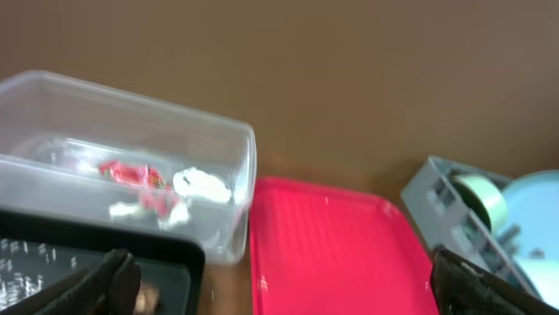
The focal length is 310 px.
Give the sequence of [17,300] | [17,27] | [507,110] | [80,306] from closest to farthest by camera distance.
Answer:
[80,306] < [17,300] < [17,27] < [507,110]

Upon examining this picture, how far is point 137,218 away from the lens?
1.082 ft

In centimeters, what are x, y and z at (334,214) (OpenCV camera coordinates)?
(9.5, 9.9, 52.7)

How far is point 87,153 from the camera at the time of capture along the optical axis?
0.44 metres

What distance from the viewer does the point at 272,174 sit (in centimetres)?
57.0

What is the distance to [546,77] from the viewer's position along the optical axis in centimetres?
56.7

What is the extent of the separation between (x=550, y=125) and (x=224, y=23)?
0.69 metres

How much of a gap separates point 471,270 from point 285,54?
0.49m

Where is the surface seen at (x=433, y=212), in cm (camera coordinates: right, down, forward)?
(28.3, 10.1, 55.3)

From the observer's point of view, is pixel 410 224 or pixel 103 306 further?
pixel 410 224

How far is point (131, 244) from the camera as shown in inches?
13.49

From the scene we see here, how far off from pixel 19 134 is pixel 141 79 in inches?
7.97

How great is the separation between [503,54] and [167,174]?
61.8cm

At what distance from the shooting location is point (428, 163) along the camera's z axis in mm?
603

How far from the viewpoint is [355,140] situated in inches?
24.51

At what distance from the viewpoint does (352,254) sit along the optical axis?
1.520ft

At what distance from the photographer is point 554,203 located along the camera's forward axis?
51.6 centimetres

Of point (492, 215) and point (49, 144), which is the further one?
point (492, 215)

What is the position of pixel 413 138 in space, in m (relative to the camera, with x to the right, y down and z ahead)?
(0.278, -0.040, 0.625)

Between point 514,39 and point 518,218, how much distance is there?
0.33 m

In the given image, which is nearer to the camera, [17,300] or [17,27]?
[17,300]

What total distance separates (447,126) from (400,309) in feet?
1.26

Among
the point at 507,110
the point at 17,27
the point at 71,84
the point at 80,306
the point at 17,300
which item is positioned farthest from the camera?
the point at 507,110
